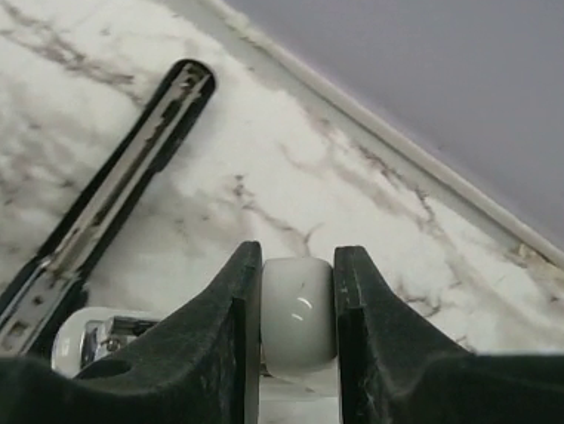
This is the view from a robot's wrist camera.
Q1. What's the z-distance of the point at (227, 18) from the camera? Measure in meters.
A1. Looks like 0.396 m.

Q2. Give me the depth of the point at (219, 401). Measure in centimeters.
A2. The depth is 8.9 cm.

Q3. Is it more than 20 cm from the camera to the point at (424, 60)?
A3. Yes.

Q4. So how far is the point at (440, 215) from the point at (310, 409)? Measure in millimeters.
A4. Just about 164 mm.

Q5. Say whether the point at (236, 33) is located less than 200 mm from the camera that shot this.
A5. No.

